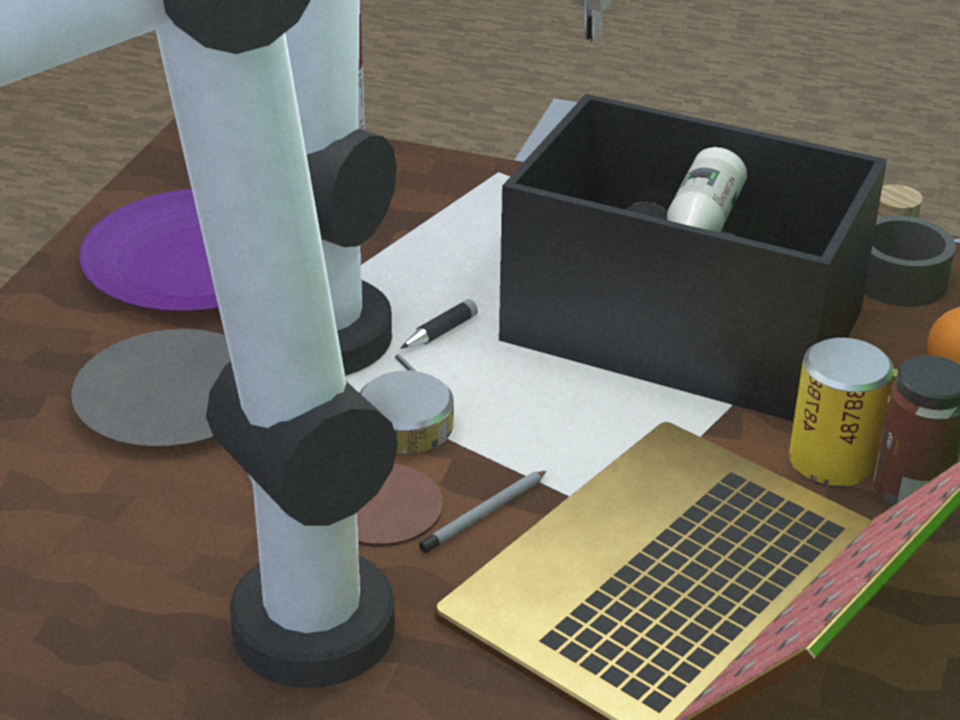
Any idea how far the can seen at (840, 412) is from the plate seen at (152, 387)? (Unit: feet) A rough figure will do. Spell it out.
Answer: Two feet.
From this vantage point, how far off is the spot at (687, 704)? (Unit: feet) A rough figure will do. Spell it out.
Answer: Four feet.
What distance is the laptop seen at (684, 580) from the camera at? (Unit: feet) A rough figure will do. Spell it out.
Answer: Four feet.
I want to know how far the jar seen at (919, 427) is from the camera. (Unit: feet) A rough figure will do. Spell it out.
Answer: Four feet.
